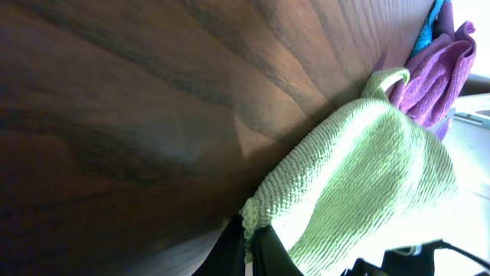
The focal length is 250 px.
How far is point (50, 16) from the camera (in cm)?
3.2
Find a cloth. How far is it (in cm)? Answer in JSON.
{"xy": [439, 67], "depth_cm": 40.4}
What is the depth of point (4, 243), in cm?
3.8
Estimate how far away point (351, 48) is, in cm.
13.9
